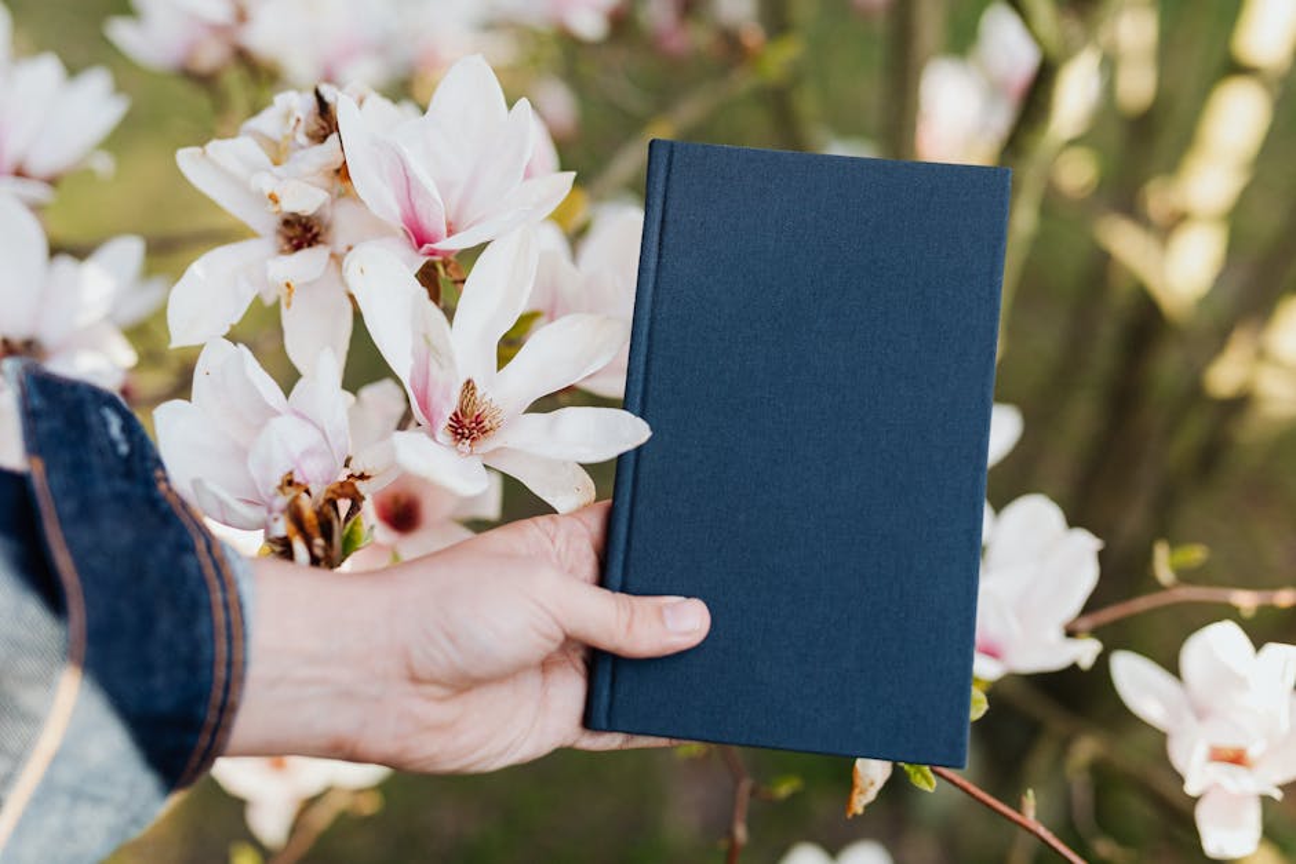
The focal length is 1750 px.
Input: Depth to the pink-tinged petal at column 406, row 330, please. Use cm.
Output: 58.8
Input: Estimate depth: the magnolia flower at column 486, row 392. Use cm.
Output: 60.2
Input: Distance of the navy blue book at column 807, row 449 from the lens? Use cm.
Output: 62.7
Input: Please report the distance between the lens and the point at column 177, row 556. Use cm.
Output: 57.6
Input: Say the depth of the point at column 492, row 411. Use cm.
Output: 60.2
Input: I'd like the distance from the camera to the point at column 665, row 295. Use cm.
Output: 63.5
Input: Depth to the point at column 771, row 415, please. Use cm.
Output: 62.9
